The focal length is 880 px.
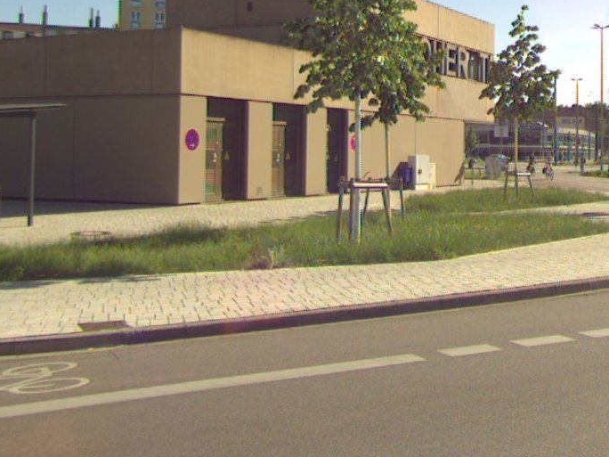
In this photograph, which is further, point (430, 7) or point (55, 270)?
point (430, 7)

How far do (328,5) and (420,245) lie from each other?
3669 millimetres

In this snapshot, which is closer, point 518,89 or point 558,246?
point 558,246

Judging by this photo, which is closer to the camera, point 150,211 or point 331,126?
point 150,211

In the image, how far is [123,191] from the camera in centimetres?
2505

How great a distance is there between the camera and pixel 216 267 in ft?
36.5

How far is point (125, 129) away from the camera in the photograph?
2500 cm

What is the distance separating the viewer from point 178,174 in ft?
79.4

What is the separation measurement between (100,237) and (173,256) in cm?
324

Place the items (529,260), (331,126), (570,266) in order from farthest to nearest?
1. (331,126)
2. (529,260)
3. (570,266)

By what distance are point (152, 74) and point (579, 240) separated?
46.6ft

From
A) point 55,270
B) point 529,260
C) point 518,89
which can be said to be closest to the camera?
point 529,260

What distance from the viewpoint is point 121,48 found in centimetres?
2481

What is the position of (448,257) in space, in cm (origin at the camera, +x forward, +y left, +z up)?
(1167, -192, -37)

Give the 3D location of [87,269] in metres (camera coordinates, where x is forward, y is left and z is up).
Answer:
(11.69, 2.63, -0.45)

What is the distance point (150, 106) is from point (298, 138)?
19.3 feet

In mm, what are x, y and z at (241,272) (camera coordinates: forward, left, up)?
(10631, 694, -472)

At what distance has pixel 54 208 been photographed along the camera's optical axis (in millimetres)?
21979

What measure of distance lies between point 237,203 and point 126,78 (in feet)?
15.8

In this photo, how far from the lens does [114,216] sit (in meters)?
20.4

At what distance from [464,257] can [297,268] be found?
232cm

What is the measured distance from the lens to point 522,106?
2547 centimetres

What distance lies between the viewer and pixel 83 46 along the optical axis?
25.7 metres
